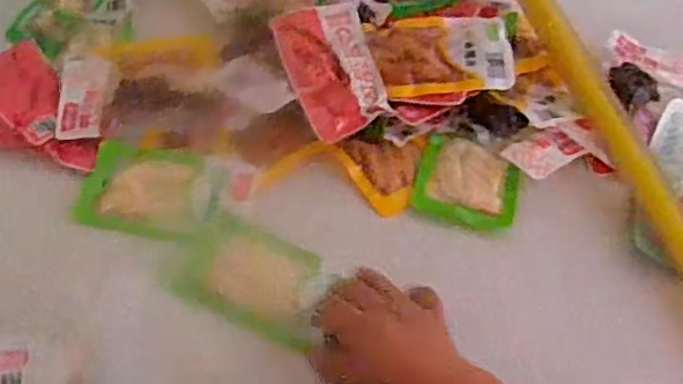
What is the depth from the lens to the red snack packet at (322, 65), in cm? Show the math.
Opposite edges: (307, 8), (353, 136)
True size across the line of sight ≈ 11.7 cm
Apparent size = √((353 − 307)² + (136 − 8)²) = 136 px
Focal length ≈ 710 px
Distance from the camera = focal length × true size / apparent size = 710 × 11.7 / 136 = 61.1 cm
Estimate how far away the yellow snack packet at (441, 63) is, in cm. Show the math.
Opposite edges: (376, 65), (512, 48)
True size across the line of sight ≈ 11.9 cm
Apparent size = √((512 − 376)² + (65 − 48)²) = 137 px
Distance from the camera = focal length × true size / apparent size = 710 × 11.9 / 137 = 61.7 cm
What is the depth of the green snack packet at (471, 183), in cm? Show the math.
Opposite edges: (416, 169), (519, 199)
True size across the line of sight ≈ 8.9 cm
Apparent size = √((519 − 416)² + (199 − 169)²) = 107 px
Distance from the camera = focal length × true size / apparent size = 710 × 8.9 / 107 = 59.1 cm
